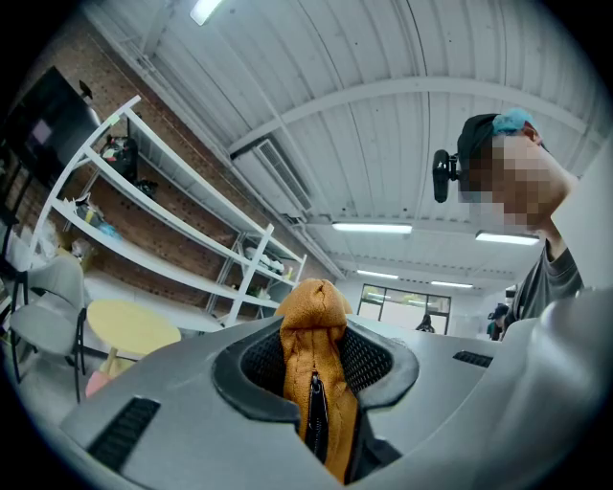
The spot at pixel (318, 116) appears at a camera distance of 1.19 m.
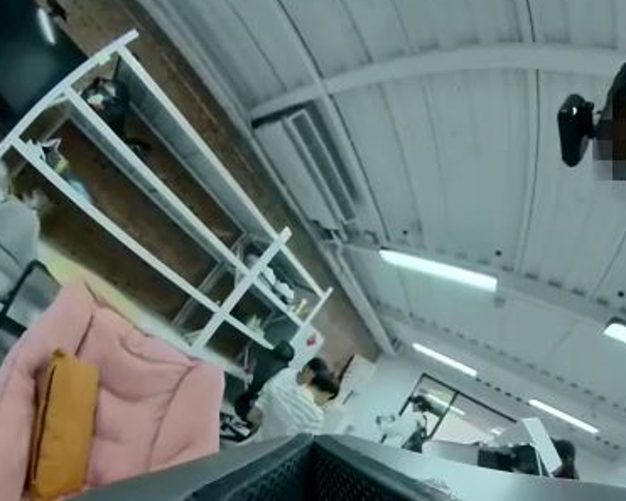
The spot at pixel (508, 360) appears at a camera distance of 2.98 m.
